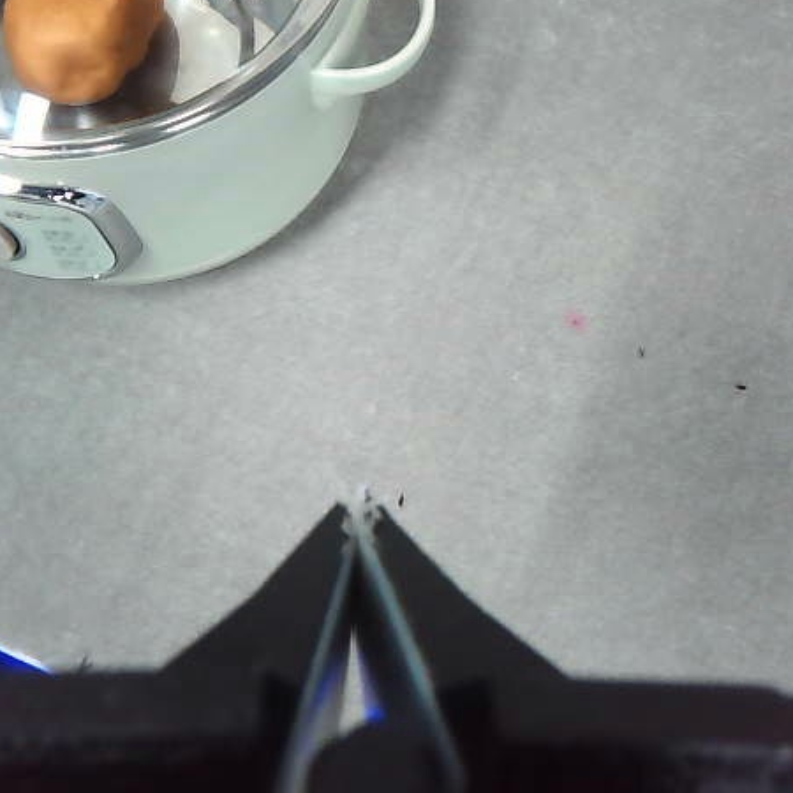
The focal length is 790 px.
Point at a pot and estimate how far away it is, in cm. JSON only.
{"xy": [152, 184], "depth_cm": 31.1}
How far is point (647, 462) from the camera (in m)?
0.40
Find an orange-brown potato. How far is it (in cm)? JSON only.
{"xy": [81, 16], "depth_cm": 34.3}
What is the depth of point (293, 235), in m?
0.43
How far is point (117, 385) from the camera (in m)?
0.40
